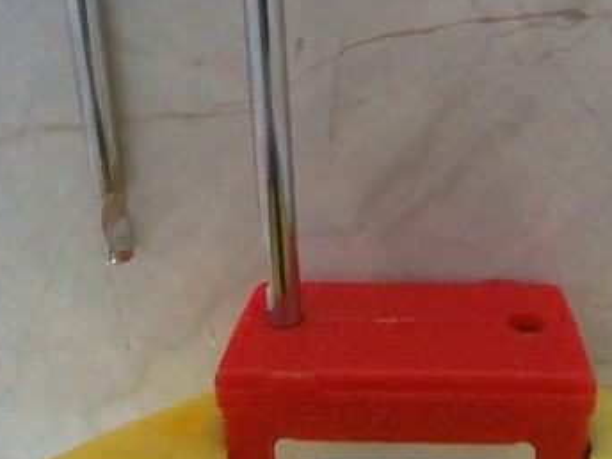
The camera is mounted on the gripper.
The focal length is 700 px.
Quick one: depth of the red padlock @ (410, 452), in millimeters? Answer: 70 mm
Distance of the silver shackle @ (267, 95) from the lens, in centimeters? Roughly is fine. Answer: 8 cm
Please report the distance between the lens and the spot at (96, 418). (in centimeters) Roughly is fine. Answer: 11 cm
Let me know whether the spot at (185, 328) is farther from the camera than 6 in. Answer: no
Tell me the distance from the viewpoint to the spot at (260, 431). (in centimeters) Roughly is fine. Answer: 7 cm
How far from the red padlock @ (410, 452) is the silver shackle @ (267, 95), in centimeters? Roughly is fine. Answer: 4 cm
